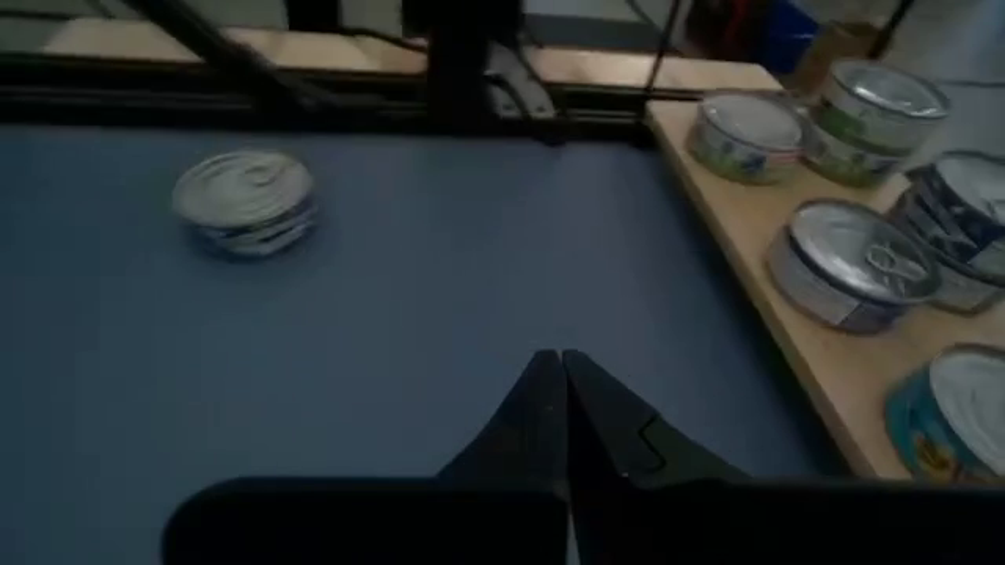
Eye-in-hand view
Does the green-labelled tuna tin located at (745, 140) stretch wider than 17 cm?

no

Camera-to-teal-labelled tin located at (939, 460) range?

about 22.3 cm

